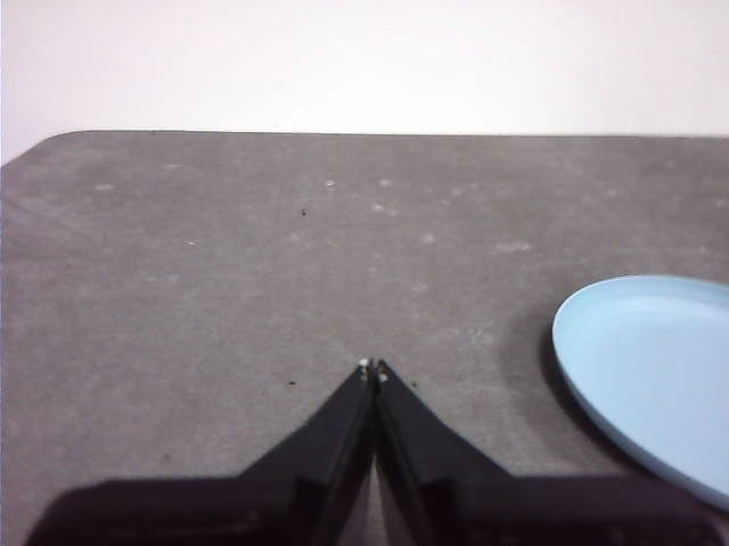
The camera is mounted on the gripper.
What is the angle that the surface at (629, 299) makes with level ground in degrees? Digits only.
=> 44
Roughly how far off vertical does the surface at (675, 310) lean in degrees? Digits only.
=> 62
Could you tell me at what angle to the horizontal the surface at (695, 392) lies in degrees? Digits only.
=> 1
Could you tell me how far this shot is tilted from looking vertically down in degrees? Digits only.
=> 59
